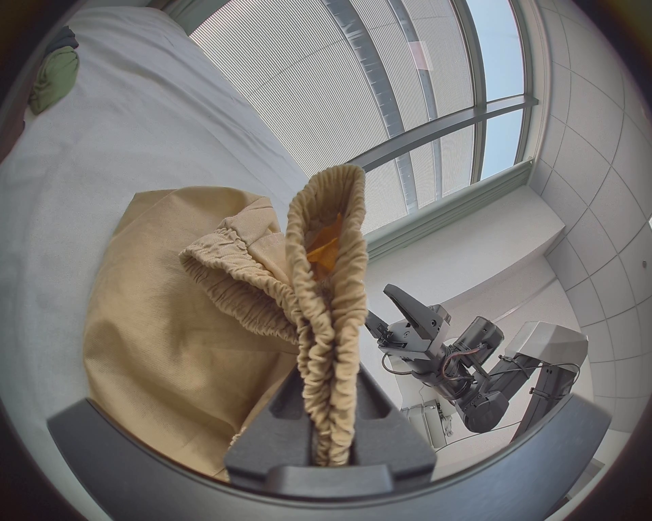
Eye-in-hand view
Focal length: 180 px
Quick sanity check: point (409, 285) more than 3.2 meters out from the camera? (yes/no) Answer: no
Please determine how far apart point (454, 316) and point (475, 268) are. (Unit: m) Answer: Around 0.83 meters, point to point.
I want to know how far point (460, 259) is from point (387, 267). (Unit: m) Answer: 0.83 meters
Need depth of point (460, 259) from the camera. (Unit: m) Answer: I'd estimate 1.64 meters.
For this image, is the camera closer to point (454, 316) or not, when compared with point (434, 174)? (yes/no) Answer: no
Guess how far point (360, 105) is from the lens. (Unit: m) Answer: Close to 0.92 meters.
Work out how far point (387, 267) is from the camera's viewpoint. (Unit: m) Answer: Somewhere near 1.99 meters.
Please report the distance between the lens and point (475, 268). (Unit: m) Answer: Estimated at 1.53 meters.
